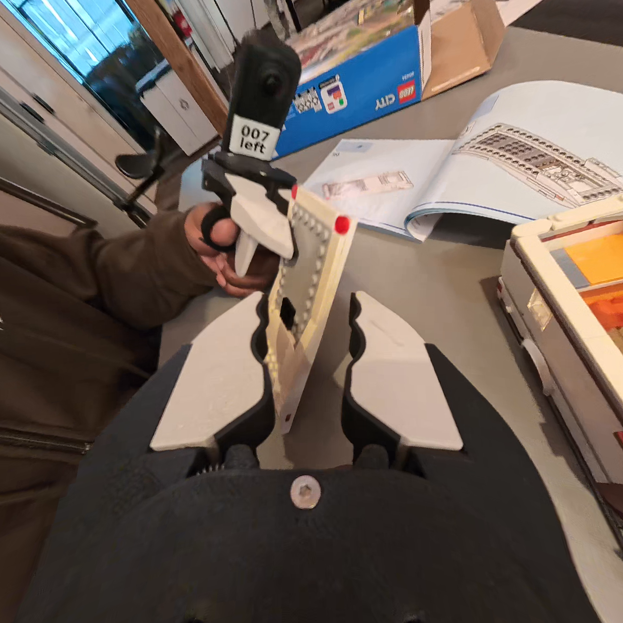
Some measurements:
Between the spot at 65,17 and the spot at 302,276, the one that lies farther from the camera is the spot at 65,17.
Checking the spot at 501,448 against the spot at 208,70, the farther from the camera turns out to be the spot at 208,70.
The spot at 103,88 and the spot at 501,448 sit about 16.7 feet from each other.
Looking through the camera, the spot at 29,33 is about 8.0 feet away.
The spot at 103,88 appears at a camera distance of 10.9 feet.
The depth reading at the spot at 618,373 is 0.3 feet.
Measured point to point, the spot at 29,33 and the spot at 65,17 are 4.0 feet apart.
